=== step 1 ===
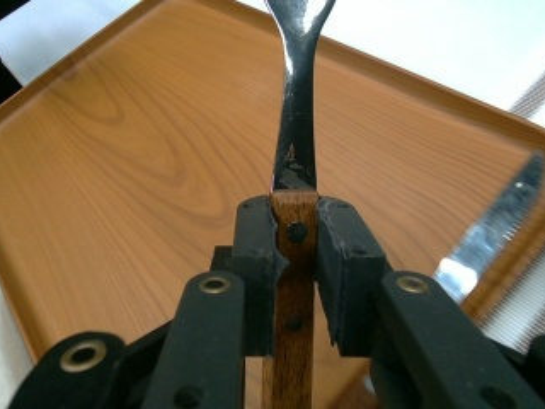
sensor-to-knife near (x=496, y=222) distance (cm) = 17.6
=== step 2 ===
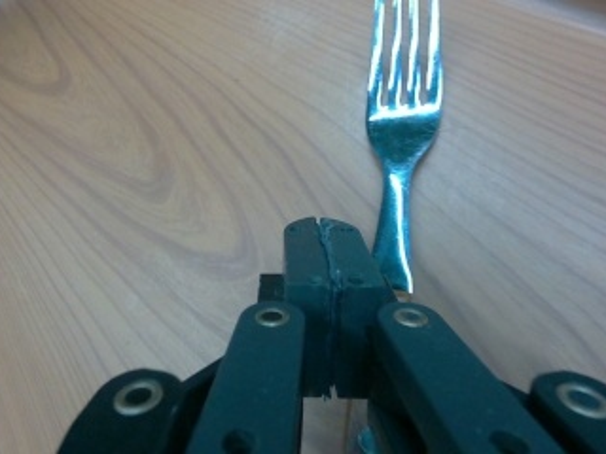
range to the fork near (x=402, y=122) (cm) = 14.0
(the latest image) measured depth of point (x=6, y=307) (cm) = 15.4
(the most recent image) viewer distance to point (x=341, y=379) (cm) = 7.4
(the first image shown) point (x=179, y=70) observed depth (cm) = 30.0
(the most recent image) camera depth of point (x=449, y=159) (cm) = 13.2
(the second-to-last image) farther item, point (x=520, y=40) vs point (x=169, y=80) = point (x=169, y=80)
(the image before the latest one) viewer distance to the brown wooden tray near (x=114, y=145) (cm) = 27.1
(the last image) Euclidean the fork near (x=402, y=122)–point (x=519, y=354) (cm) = 7.8
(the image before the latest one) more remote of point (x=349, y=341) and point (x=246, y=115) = point (x=246, y=115)
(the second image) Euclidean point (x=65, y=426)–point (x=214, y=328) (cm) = 6.0
